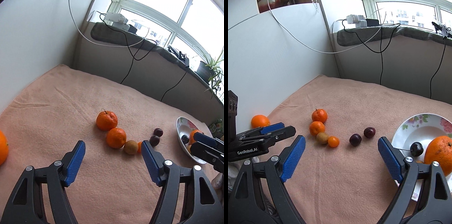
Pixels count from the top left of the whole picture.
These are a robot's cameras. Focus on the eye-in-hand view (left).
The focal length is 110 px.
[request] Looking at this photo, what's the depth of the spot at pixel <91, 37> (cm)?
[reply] ~37.3 cm
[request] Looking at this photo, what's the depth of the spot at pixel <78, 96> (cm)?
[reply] ~25.1 cm
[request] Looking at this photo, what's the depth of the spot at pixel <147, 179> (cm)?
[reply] ~15.4 cm
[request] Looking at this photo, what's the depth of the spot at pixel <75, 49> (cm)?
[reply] ~41.9 cm
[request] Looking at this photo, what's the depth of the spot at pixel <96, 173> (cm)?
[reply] ~13.9 cm
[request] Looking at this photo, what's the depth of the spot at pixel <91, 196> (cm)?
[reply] ~11.0 cm
